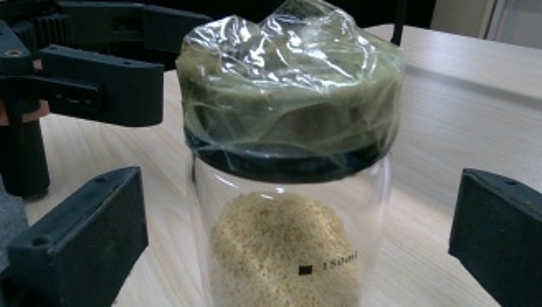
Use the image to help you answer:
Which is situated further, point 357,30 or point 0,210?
point 0,210

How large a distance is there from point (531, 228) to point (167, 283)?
5.61 inches

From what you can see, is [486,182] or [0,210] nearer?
[486,182]

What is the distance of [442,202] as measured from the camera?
0.210m

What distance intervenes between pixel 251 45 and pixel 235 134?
0.75 inches

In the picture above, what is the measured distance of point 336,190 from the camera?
0.266ft

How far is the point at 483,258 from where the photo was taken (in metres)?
0.079

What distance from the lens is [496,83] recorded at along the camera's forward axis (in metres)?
0.377

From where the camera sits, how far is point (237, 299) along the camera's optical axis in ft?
0.331

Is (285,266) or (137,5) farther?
(137,5)

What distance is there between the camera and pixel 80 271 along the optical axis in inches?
2.65

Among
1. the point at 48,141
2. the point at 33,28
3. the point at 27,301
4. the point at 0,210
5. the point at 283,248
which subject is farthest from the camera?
the point at 0,210

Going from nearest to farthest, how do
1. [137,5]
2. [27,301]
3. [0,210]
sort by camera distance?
1. [27,301]
2. [137,5]
3. [0,210]

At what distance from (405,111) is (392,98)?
0.259 meters

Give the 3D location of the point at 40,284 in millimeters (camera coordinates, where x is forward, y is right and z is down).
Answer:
(61, -40, 23)

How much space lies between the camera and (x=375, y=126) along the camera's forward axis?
7.8cm

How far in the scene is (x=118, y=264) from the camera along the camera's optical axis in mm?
83

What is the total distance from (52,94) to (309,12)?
91 millimetres

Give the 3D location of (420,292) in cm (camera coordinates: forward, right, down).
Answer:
(15.6, 6.5, 6.1)

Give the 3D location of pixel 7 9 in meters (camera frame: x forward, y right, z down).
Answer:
(0.149, -0.111, -0.061)

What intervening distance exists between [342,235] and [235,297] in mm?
37

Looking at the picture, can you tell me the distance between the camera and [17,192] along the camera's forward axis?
0.201m
